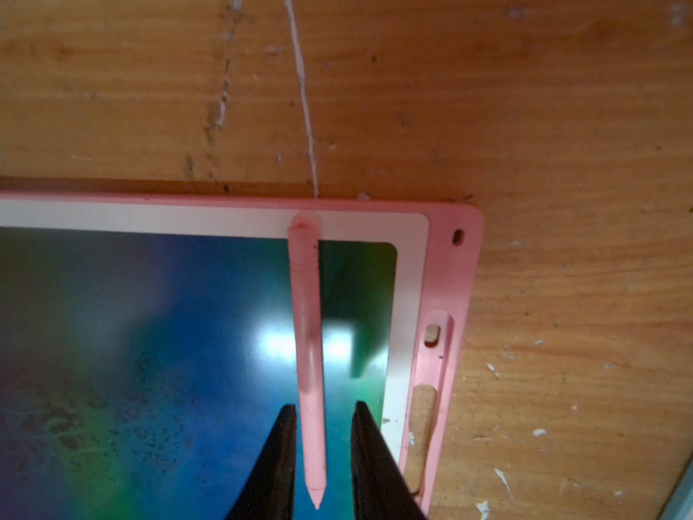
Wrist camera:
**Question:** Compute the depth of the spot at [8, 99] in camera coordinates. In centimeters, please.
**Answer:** 8.3

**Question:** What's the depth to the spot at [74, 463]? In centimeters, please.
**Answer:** 13.5

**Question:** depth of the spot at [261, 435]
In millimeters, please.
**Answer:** 125

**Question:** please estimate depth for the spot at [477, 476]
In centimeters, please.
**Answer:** 13.1

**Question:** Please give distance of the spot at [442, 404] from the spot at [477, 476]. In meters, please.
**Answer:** 0.042

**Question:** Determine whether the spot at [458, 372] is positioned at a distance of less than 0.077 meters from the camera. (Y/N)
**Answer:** N

